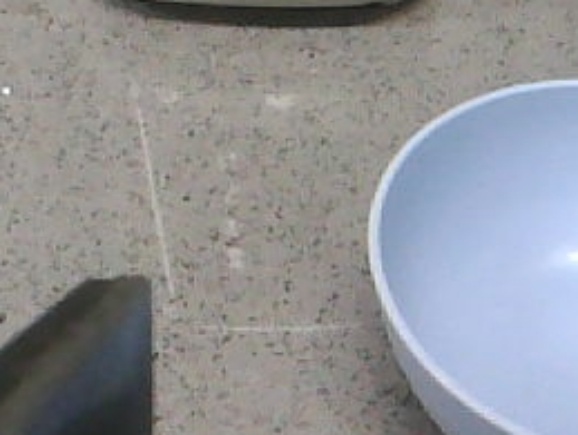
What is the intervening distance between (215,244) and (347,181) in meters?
0.05

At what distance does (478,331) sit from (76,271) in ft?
0.41

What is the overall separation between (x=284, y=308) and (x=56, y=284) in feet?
0.23

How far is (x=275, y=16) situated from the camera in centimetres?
45.1

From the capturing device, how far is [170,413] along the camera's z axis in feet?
1.02

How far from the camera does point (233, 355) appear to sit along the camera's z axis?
1.065 ft

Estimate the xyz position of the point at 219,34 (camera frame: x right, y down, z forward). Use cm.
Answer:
(-2.8, -7.4, 44.2)

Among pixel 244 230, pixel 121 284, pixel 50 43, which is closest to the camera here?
pixel 121 284

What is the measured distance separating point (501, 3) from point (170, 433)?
0.24m

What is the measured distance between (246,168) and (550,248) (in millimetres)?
110

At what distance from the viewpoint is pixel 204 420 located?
0.31 meters

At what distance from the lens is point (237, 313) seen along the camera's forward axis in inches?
13.23

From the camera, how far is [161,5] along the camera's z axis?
0.46 meters

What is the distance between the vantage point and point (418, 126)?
0.40m

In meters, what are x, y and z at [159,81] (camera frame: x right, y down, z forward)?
(-0.049, -0.052, 0.420)

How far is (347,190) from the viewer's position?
1.224 ft

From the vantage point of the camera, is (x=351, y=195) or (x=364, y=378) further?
(x=351, y=195)

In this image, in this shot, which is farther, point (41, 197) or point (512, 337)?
point (41, 197)

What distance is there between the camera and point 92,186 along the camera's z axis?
37.9 cm

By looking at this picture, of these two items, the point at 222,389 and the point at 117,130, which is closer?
the point at 222,389

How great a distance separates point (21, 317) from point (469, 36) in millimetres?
207

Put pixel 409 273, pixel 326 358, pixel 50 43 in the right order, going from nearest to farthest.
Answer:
pixel 409 273, pixel 326 358, pixel 50 43

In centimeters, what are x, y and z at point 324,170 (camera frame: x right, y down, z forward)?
(1.2, -1.6, 38.1)
